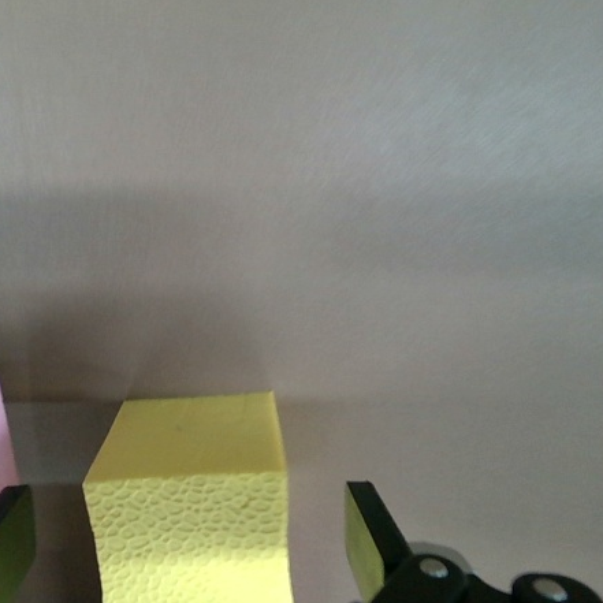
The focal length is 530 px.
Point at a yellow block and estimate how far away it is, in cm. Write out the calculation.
Pixel: (186, 483)
Opposite edges: (90, 519), (286, 508)
Apparent size = √((286 − 90)² + (519 − 508)²) = 196 px
Physical size ≈ 5.8 cm
Depth = focal length × physical size / apparent size = 530 × 5.8 / 196 = 15.7 cm
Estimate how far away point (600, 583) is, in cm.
22.9
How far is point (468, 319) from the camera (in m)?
0.20
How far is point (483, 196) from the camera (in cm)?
19.5
